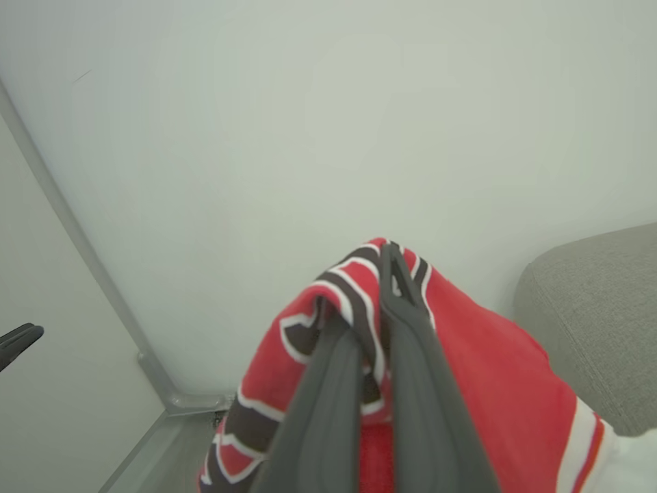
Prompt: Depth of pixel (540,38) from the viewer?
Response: ~44.1 centimeters

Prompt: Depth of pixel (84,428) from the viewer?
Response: ~71.6 centimeters

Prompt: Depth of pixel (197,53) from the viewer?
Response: ~58.1 centimeters

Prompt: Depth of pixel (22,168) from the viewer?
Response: ~71.9 centimeters

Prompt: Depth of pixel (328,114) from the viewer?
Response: ~56.5 centimeters

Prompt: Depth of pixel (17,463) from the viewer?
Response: ~60.4 centimeters

